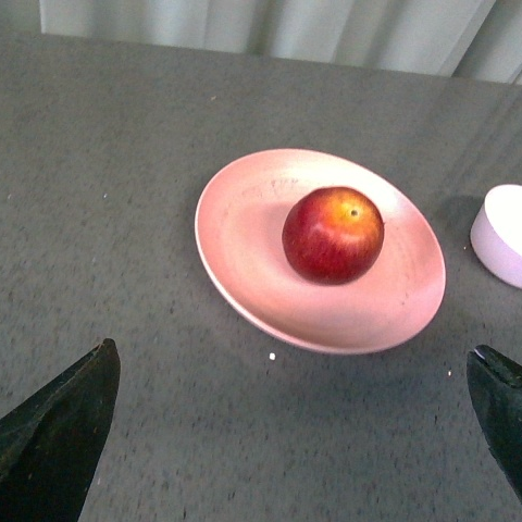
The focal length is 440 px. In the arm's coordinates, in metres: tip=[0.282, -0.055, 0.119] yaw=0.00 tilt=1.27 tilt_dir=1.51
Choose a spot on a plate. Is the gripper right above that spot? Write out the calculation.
Plate: pixel (370, 314)
Going straight down, the gripper lands: below the picture
Offset right in the picture ≈ 0.133 m
Offset up in the picture ≈ 0.160 m
Picture right, in the arm's axes = (cos(yaw), sin(yaw)) = (cos(0.00), sin(0.00)) = (1.000, 0.000)
Picture up, in the arm's axes = (-sin(yaw), cos(yaw)) = (0.000, 1.000)
Move = offset right × picture right + offset up × picture up = 0.133 × (1.000, 0.000) + 0.160 × (0.000, 1.000) = (0.133, 0.160) m
Goal = tip + move = (0.282, -0.055) + (0.133, 0.160) = (0.415, 0.105) m
Length of the move = √(0.133² + 0.160²) = 0.208 m
Lined up (within 0.02 m)? 0.208 ≥ 0.02, so no
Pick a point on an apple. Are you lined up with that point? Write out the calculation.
Apple: pixel (333, 233)
Going straight down, the gripper lands: below the picture
Offset right in the picture ≈ 0.081 m
Offset up in the picture ≈ 0.183 m
Picture right, in the arm's axes = (cos(yaw), sin(yaw)) = (cos(0.00), sin(0.00)) = (1.000, 0.000)
Picture up, in the arm's axes = (-sin(yaw), cos(yaw)) = (0.000, 1.000)
Move = offset right × picture right + offset up × picture up = 0.081 × (1.000, 0.000) + 0.183 × (0.000, 1.000) = (0.081, 0.183) m
Goal = tip + move = (0.282, -0.055) + (0.081, 0.183) = (0.363, 0.128) m
Length of the move = √(0.081² + 0.183²) = 0.200 m
Lined up (within 0.02 m)? 0.200 ≥ 0.02, so no
